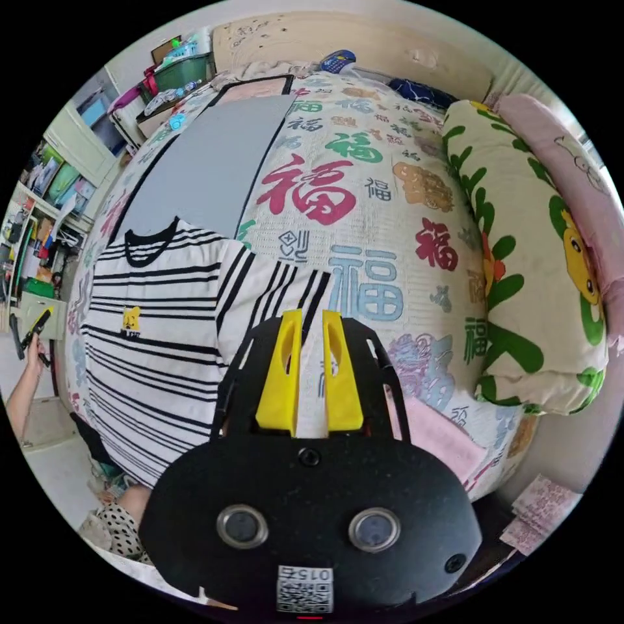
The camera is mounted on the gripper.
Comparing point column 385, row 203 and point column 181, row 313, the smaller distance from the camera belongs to point column 181, row 313.
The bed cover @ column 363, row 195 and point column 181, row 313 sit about 55.1 cm from each other.
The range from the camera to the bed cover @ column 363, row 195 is 42.2 cm.
